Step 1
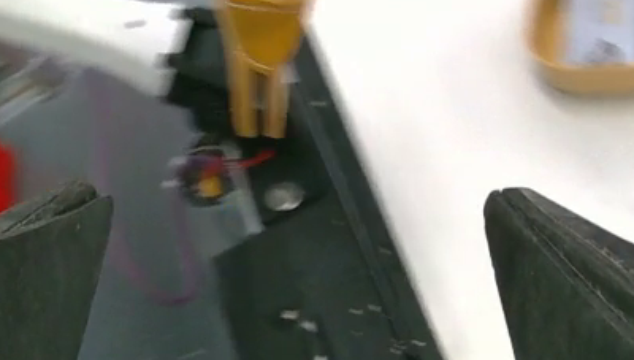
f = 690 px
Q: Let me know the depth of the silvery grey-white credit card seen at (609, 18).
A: approximately 20.0 inches
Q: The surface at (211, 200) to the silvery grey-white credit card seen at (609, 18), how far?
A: approximately 15.0 inches
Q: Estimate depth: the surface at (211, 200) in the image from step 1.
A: approximately 25.9 inches
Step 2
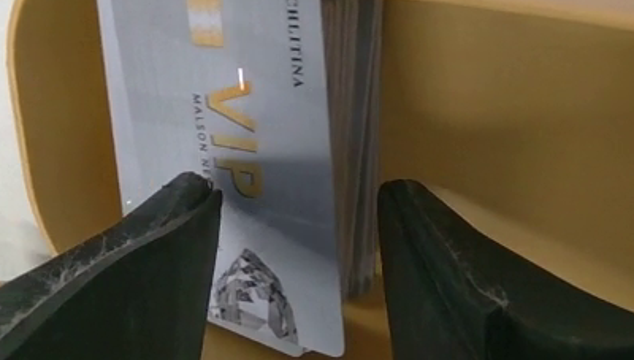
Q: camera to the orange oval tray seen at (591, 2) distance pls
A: approximately 3.7 inches
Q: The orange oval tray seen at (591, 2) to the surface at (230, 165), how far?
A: approximately 3.2 inches
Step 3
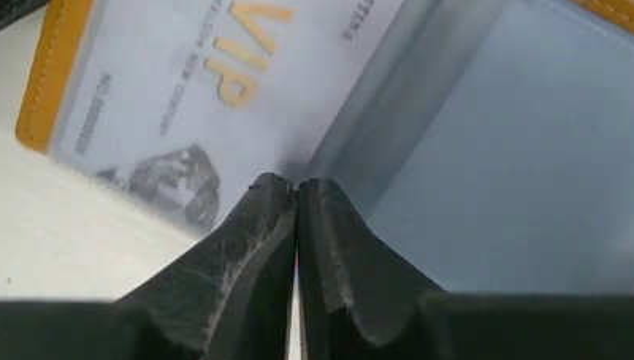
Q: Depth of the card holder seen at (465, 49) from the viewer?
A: approximately 5.5 inches
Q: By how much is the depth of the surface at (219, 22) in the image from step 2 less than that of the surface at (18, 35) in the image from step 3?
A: 1.2 inches
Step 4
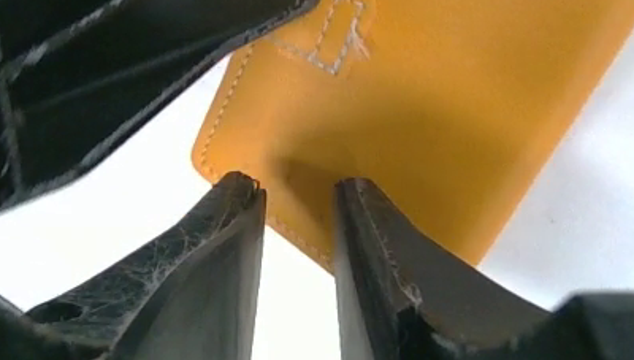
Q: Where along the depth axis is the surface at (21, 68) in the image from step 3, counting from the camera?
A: approximately 6.6 inches
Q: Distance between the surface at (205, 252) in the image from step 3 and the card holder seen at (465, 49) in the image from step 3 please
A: approximately 2.8 inches
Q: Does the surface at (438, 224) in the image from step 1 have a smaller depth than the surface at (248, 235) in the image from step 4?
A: no
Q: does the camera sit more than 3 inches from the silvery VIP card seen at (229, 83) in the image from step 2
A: yes
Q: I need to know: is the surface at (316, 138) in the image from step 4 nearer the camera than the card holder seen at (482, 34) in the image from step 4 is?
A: no
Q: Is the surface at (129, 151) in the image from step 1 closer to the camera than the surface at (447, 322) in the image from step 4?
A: no
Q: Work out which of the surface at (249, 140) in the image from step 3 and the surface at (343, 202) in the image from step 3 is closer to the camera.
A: the surface at (343, 202) in the image from step 3
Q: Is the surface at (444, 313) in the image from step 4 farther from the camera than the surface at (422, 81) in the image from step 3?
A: no
